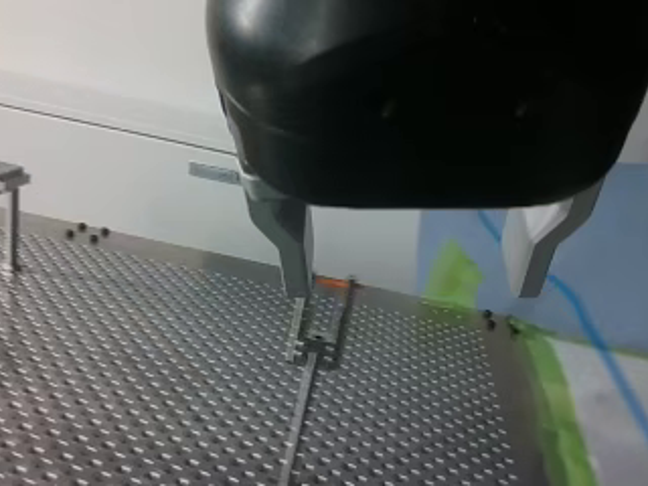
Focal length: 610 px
Estimate the camera's range to point [549, 343]. Roughly is fine.
~73 centimetres
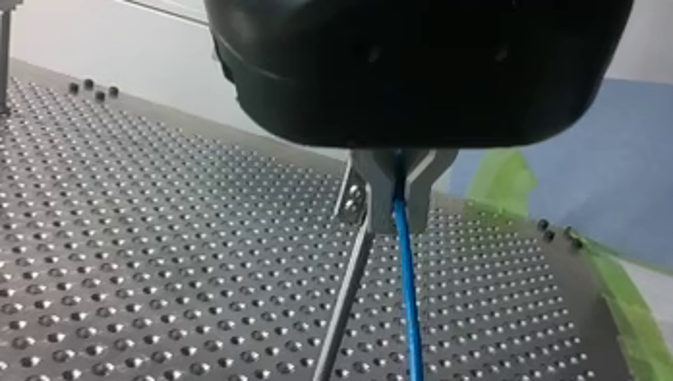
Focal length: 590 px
Estimate the camera's range to point [99, 6]. Roughly is fine.
~111 centimetres
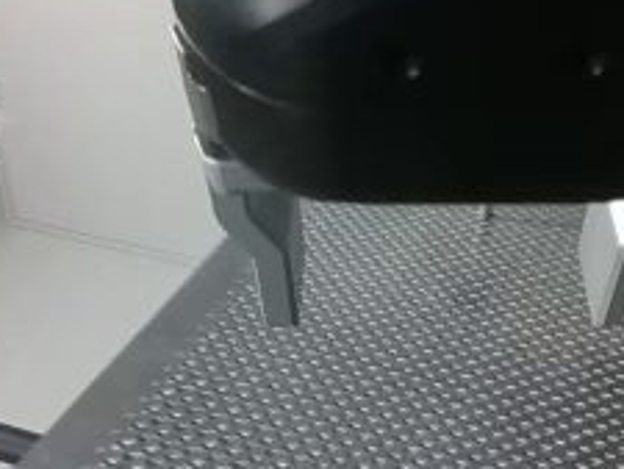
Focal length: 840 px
Estimate the camera's range to point [206, 434]. Roughly is fine.
~67 centimetres
